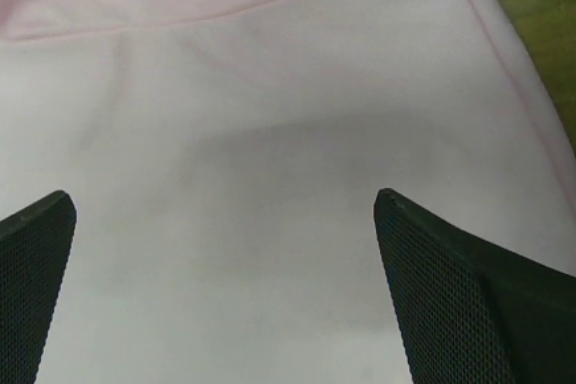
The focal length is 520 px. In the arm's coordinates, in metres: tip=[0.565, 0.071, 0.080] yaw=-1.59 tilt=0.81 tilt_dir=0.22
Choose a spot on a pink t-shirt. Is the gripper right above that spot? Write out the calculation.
Pink t-shirt: at (228, 33)
Spot straight below the gripper: (257, 172)
Gap right in the image: about -0.010 m
Gap up in the image: about 0.052 m
Image right, in the arm's axes = (cos(yaw), sin(yaw)) = (cos(-1.59), sin(-1.59)) = (-0.019, -1.000)
Image up, in the arm's axes = (-sin(yaw), cos(yaw)) = (1.000, -0.019)
Move = gap right * image right + gap up * image up = -0.010 * (-0.019, -1.000) + 0.052 * (1.000, -0.019) = (0.052, 0.009) m
New position = tip + move = (0.565, 0.071) + (0.052, 0.009) = (0.617, 0.080) m
Distance to move = sqrt(0.052^2 + 0.009^2) = 0.053 m
Lined up (within 0.02 m)? 0.053 >= 0.02, so no
